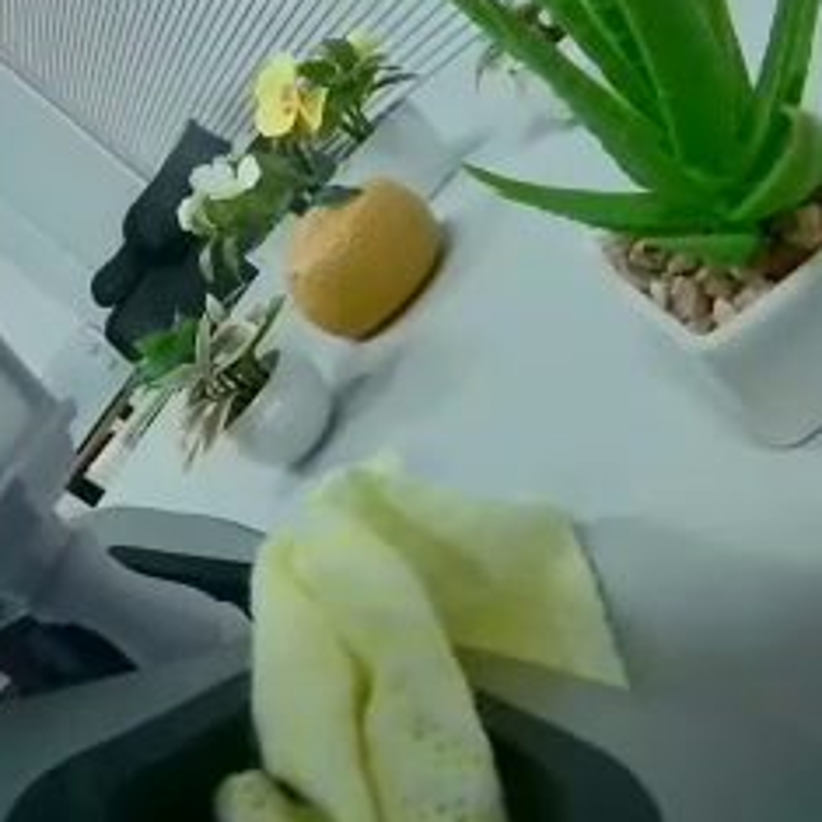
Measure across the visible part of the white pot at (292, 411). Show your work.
Actual span ~ 5.3 cm
Edge pixels: (258, 461), (315, 369)
Span in pixels = sqrt((315 - 258)**2 + (461 - 369)**2) = 108 px
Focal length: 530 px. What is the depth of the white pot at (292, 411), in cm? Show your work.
Distance from the camera = focal length * actual span / span in pixels = 530 * 5.3 / 108 = 26.0 cm
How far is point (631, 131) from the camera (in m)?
0.064
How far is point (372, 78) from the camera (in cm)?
34.3
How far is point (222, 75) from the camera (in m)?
0.980
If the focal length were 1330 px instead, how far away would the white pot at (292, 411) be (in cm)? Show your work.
Distance from the camera = focal length * actual span / span in pixels = 1330 * 5.3 / 108 = 65.3 cm
